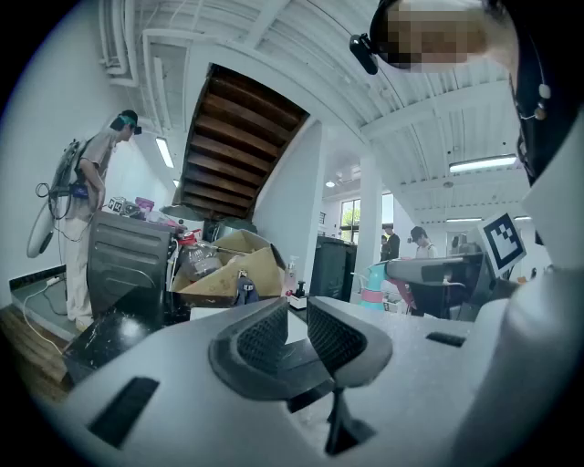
Depth-wise, which is further back, the point at [375, 197] or the point at [195, 255]?
A) the point at [195, 255]
B) the point at [375, 197]
B)

Find the distance between the point at [227, 175] and the camera.
A) 2.56m
B) 1.78m
C) 1.25m
B)

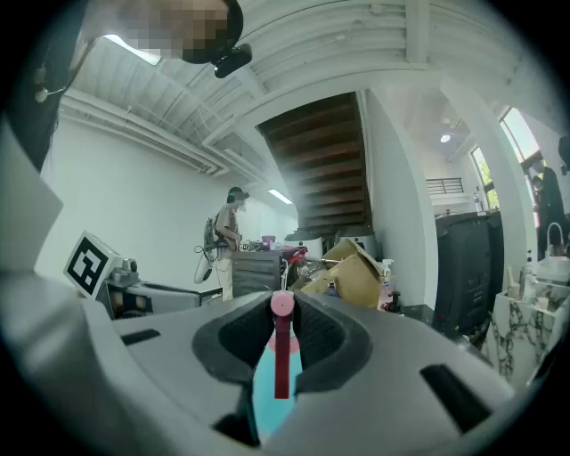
Depth-wise, which is further back, the point at [198, 166] or the point at [282, 209]?
A) the point at [198, 166]
B) the point at [282, 209]
B)

Find the distance between the point at [211, 297] and the camera.
A) 1.17m
B) 1.71m
C) 2.50m
D) 3.66m
B)

